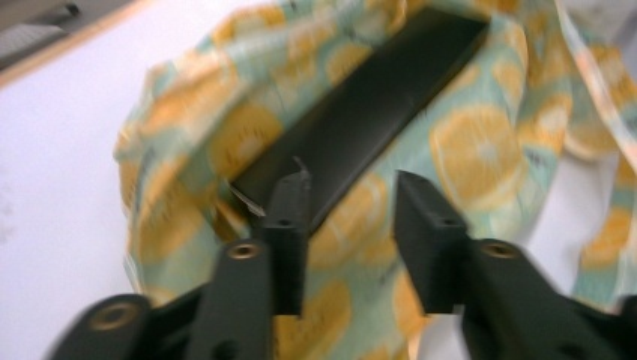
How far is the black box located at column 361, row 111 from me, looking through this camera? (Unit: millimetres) Estimated at 174 mm.
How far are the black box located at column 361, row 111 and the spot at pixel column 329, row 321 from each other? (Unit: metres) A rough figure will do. Around 0.11 m.
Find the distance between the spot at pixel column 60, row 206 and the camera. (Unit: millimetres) That's 224 mm.
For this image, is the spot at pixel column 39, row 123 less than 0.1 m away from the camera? no
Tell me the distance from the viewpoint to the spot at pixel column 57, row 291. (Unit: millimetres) Estimated at 187 mm.
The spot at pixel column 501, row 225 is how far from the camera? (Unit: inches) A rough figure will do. 6 in.
